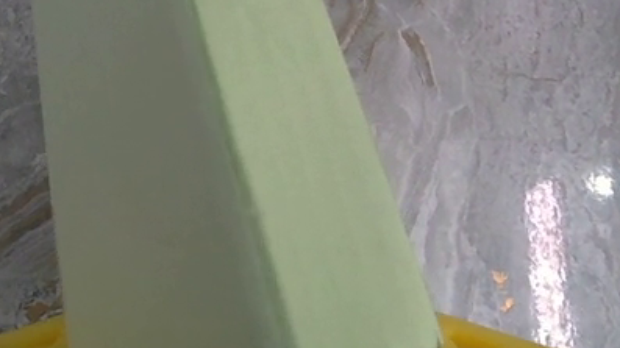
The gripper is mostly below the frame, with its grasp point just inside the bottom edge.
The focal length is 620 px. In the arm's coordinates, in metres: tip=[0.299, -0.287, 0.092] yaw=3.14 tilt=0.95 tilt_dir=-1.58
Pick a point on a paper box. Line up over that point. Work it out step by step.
Paper box: at (191, 100)
Spot straight below the gripper: (253, 346)
Gap right in the image ≈ -0.007 m
Gap up in the image ≈ 0.022 m
Image right, in the arm's axes = (cos(yaw), sin(yaw)) = (cos(3.14), sin(3.14)) = (-1.000, 0.002)
Image up, in the arm's axes = (-sin(yaw), cos(yaw)) = (-0.002, -1.000)
Move = gap right × image right + gap up × image up = -0.007 × (-1.000, 0.002) + 0.022 × (-0.002, -1.000) = (0.007, -0.022) m
Goal = tip + move = (0.299, -0.287) + (0.007, -0.022) = (0.306, -0.309) m
Distance to move = √(0.007² + (-0.022)²) = 0.023 m
Lined up before the move (within 0.02 m)? 0.023 ≥ 0.02, so no
